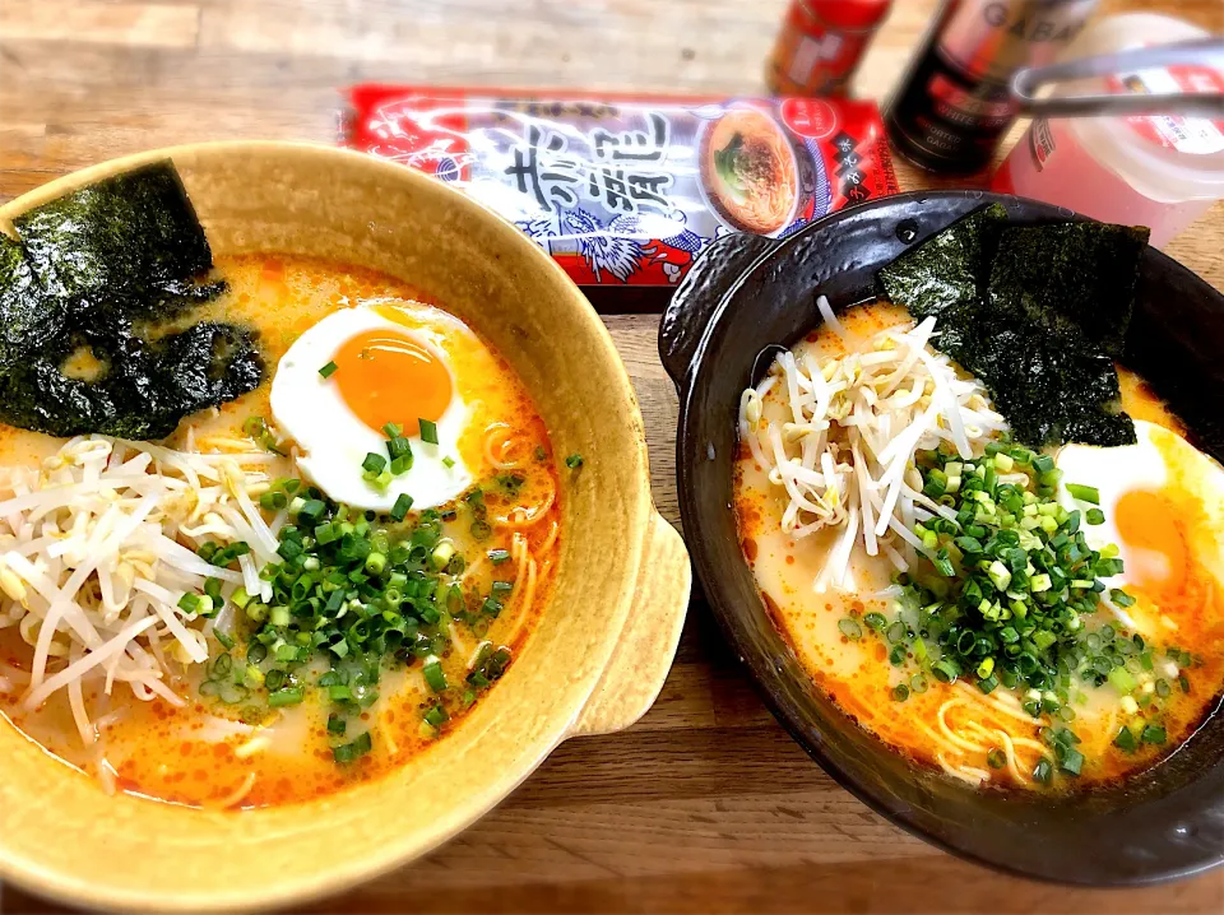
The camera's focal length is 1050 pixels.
Tell me the distance from the viewpoint to the red ramen packaging at (631, 166). A rough figure will do. Don't use digits.
thirty-six centimetres
gripper aperture needed for the nori seaweed sheet at (1024, 326)? A rough figure will do. Don't use digits.
seven centimetres
Range to the nori seaweed sheet at (1024, 326)? A rough figure will do. Don't use digits.
thirty-four centimetres
Grasp planning: width of the egg yolk at (392, 380)? A rough figure will do. Don't use digits.
three centimetres
